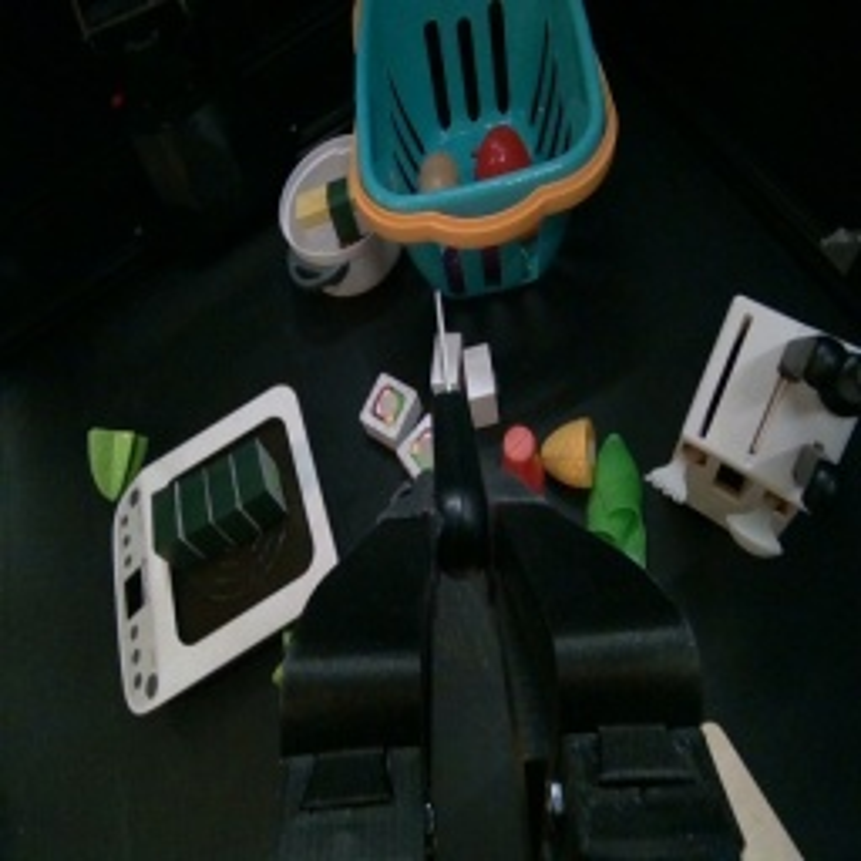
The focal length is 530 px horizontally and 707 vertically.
The range from the camera to the block at pixel [391, 408] is 41.9 centimeters.
The z-distance from the camera to the teal basket at pixel [432, 75] is 51.2 centimeters.
The span of the block at pixel [391, 408] from edge to edge is 4.0 centimeters.
